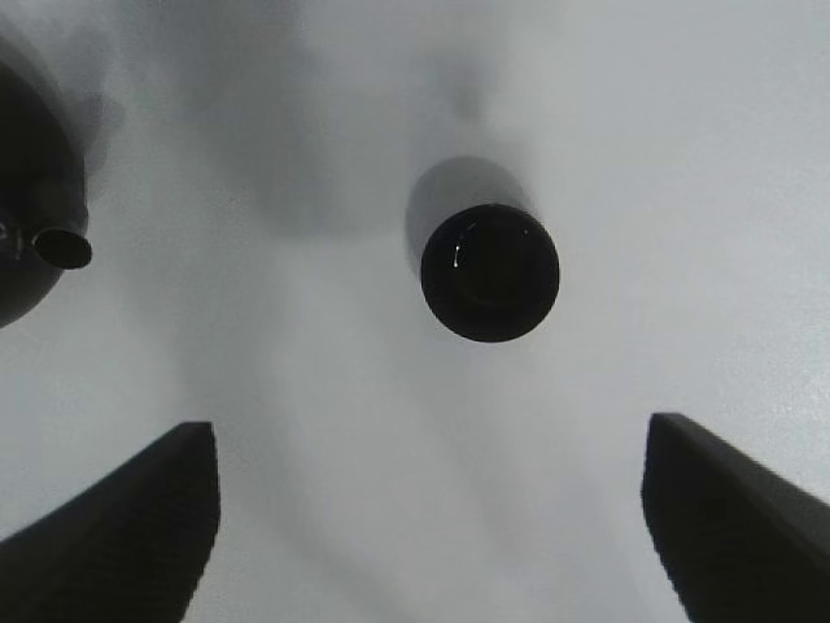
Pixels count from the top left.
(1) Estimate the teacup's real width, not how big it looks in the image. No need to be exact.
Solution: Maybe 5 cm.
(2) Tell me how far into the scene the teacup sits, measured from the camera. No need to be exact.
Solution: Close to 24 cm.
